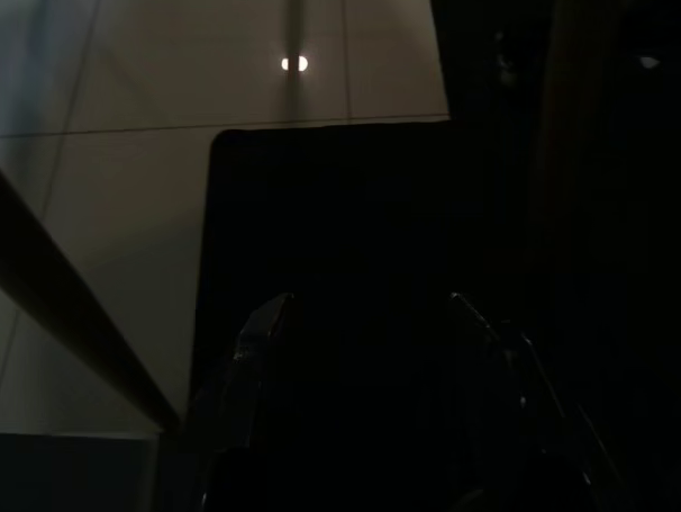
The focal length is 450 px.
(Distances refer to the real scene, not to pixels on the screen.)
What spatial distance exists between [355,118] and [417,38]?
0.23 meters

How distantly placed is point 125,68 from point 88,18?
17.2cm

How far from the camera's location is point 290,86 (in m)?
0.86

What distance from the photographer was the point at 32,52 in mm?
894

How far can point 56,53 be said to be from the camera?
896mm

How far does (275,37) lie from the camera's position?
2.992ft

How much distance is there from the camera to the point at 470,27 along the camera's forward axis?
2.977 feet

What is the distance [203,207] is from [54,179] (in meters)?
0.29

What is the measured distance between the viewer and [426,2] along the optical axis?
0.94 metres

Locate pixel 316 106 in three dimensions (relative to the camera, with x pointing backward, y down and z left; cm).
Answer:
(-84.4, -28.1, 4.6)

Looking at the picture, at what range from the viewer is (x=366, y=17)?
926 mm

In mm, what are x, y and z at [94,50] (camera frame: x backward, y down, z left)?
(-899, -417, 497)

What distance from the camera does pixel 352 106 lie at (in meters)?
0.84

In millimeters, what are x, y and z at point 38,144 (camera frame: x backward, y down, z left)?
(-823, -206, 560)

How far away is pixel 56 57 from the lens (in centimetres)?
89.1

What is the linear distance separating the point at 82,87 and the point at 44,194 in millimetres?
233

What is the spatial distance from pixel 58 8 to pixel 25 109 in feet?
0.87

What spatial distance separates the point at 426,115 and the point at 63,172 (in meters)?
0.67
